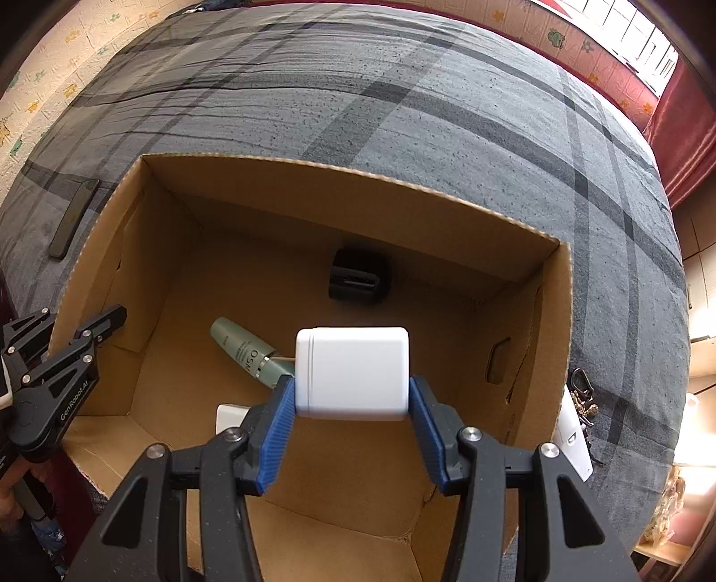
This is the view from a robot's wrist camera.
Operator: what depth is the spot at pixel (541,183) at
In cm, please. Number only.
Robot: 25.9
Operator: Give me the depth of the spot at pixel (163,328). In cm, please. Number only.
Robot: 21.6
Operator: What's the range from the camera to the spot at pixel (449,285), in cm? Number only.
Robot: 20.7
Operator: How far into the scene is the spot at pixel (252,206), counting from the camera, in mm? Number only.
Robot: 167
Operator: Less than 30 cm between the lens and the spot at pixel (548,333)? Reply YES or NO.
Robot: YES
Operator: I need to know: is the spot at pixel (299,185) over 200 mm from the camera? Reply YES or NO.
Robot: NO
